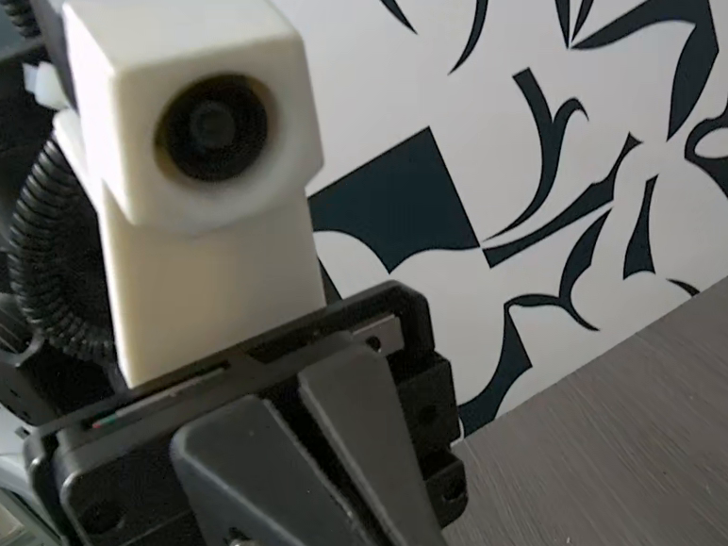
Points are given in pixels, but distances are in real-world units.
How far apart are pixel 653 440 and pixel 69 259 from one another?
1.648ft

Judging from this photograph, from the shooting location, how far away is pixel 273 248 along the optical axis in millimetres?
148

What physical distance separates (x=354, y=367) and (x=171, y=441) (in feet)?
0.134

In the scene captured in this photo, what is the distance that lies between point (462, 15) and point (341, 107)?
0.147m

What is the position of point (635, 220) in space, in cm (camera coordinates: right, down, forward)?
(32.5, -5.9, 73.6)

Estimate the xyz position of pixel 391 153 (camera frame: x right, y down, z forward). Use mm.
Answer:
(33, -112, 690)

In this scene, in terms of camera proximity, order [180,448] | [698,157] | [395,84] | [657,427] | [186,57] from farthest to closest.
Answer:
[698,157], [395,84], [657,427], [180,448], [186,57]

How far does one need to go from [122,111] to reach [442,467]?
0.394 ft

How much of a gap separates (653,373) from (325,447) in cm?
56.9

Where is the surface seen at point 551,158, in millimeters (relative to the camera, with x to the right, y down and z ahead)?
(210, -117, 709)

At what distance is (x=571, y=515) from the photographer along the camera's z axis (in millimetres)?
512

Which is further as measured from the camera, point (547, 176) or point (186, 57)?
point (547, 176)

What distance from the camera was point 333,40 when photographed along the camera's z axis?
659mm

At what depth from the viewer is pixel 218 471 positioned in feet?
0.413

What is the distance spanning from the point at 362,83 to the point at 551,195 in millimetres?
234

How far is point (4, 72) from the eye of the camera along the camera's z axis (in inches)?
7.57

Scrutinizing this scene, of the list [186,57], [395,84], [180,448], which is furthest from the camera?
[395,84]

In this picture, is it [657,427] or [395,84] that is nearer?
[657,427]

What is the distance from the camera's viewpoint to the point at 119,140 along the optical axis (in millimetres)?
105

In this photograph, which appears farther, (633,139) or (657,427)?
(633,139)

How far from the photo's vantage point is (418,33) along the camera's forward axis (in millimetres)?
666

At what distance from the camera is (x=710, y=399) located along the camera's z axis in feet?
1.769

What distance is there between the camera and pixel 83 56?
10.5 centimetres
